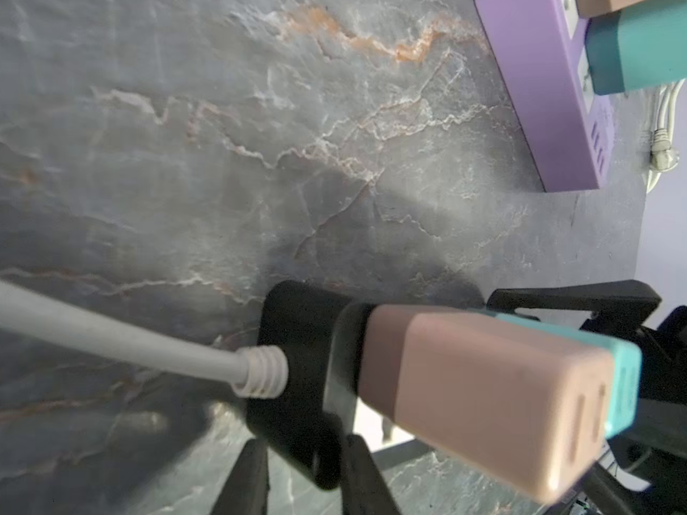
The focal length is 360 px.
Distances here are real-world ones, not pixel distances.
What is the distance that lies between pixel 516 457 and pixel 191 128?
0.325 ft

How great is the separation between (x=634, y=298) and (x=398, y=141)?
15.0 cm

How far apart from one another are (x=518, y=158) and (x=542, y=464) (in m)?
0.210

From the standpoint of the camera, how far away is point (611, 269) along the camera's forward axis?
47.5 cm

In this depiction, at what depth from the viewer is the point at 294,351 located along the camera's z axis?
0.099m

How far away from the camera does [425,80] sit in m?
0.163

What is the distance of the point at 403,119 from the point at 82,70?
117 mm

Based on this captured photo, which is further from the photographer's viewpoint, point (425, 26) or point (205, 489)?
point (425, 26)

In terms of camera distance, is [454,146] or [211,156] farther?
[454,146]

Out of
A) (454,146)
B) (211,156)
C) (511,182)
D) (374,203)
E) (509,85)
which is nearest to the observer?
(211,156)

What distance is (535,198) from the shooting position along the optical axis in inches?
10.62

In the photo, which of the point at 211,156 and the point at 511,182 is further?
the point at 511,182

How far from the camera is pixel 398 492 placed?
17.9 centimetres

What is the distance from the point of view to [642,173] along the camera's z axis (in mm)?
560

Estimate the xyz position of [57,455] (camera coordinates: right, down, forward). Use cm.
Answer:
(-6.5, 4.2, 7.4)

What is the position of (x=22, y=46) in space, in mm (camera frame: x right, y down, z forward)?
(-64, -39, 63)

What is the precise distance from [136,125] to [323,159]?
61 millimetres

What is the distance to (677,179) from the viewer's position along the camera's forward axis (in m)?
0.609

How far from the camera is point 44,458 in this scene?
0.072 metres

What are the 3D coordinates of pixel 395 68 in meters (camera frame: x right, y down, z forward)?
(0.020, -0.071, 0.147)

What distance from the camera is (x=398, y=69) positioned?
0.149 metres

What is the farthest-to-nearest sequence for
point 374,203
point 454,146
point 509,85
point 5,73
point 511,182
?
1. point 511,182
2. point 509,85
3. point 454,146
4. point 374,203
5. point 5,73

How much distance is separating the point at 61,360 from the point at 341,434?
7.0 centimetres
